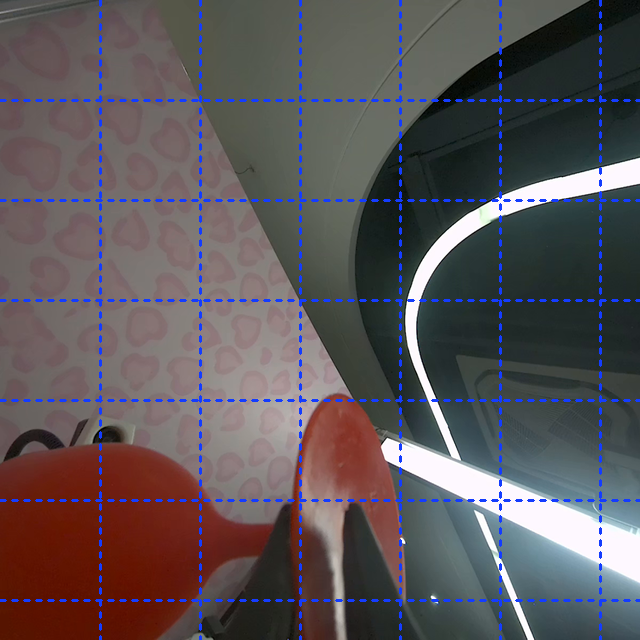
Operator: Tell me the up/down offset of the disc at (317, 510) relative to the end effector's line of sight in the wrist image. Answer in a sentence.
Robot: For the arm to point straight at the disc at (317, 510), its up/down shift in the gripper's own frame is 0.5 in up.
